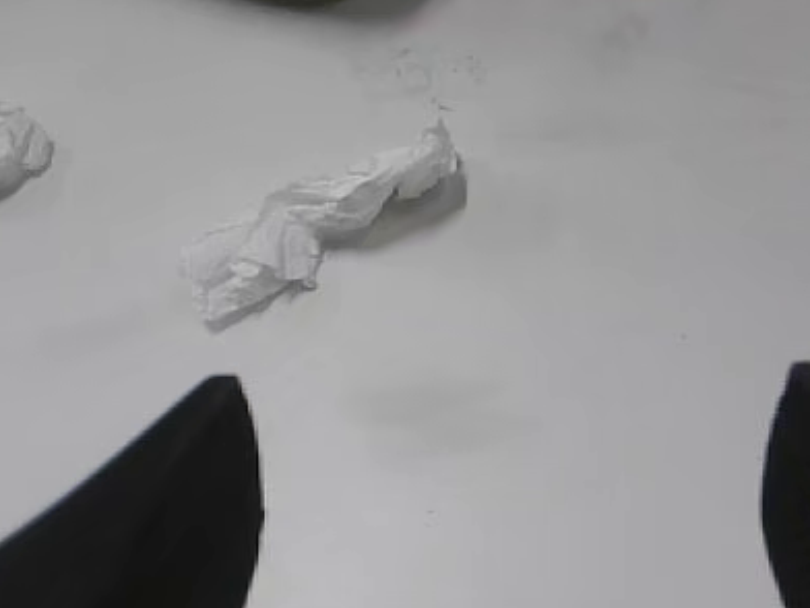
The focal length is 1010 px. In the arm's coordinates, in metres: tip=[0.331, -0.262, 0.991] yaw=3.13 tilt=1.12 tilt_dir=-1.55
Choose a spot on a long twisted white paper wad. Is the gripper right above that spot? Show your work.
Long twisted white paper wad: at (323, 220)
Spot straight below the gripper: below the image
Gap right in the image ≈ -0.085 m
Gap up in the image ≈ 0.206 m
Image right, in the arm's axes = (cos(yaw), sin(yaw)) = (cos(3.13), sin(3.13)) = (-1.000, 0.012)
Image up, in the arm's axes = (-sin(yaw), cos(yaw)) = (-0.012, -1.000)
Move = gap right * image right + gap up * image up = -0.085 * (-1.000, 0.012) + 0.206 * (-0.012, -1.000) = (0.083, -0.207) m
Goal = tip + move = (0.331, -0.262) + (0.083, -0.207) = (0.414, -0.469) m
Distance to move = sqrt(0.083^2 + (-0.207)^2) = 0.223 m
Lined up (within 0.02 m)? 0.223 >= 0.02, so no
